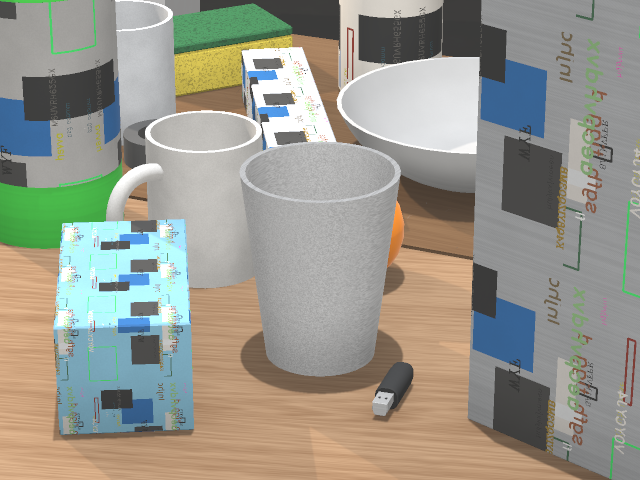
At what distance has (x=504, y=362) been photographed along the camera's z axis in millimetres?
1020

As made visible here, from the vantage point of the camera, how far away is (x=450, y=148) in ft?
4.512

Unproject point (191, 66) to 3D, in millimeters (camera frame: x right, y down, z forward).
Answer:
(-92, -124, 1473)

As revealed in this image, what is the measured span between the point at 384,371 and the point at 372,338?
1.9 cm

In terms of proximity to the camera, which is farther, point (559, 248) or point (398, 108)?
point (398, 108)

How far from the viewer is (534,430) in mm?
1020

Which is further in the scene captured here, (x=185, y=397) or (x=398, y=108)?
(x=398, y=108)

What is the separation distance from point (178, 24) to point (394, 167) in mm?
464

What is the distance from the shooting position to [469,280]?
1.202 metres

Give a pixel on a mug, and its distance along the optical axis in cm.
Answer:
(198, 189), 116.7 cm

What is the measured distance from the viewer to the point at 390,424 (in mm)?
1046

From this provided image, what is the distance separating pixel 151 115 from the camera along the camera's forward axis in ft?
4.558

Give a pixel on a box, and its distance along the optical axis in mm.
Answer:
(123,328), 1013 mm

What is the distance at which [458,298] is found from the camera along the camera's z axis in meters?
1.180

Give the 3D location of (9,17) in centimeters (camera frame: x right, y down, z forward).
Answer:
(-17.9, -12.8, 118.4)

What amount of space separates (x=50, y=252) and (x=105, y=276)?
18.1 centimetres

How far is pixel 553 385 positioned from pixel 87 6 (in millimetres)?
376

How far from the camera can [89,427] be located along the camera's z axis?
40.73 inches

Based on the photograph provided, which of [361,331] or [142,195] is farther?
[142,195]
